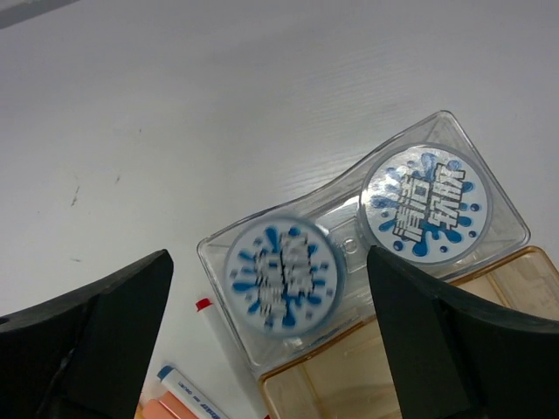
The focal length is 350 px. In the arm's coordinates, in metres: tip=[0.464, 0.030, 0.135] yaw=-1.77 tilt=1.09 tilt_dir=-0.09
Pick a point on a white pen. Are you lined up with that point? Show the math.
White pen: pixel (173, 380)
Going straight down, the gripper lands at: (284, 261)
Offset right in the picture ≈ -0.100 m
Offset up in the picture ≈ -0.081 m
Picture right, in the arm's axes = (cos(yaw), sin(yaw)) = (cos(-1.77), sin(-1.77)) = (-0.198, -0.980)
Picture up, in the arm's axes = (-sin(yaw), cos(yaw)) = (0.980, -0.198)
Move = offset right × picture right + offset up × picture up = -0.100 × (-0.198, -0.980) + (-0.081) × (0.980, -0.198) = (-0.060, 0.114) m
Target = tip + move = (0.464, 0.030) + (-0.060, 0.114) = (0.404, 0.144) m
Length of the move = √((-0.060)² + 0.114²) = 0.129 m
Lined up (within 0.02 m)? 0.129 ≥ 0.02, so no
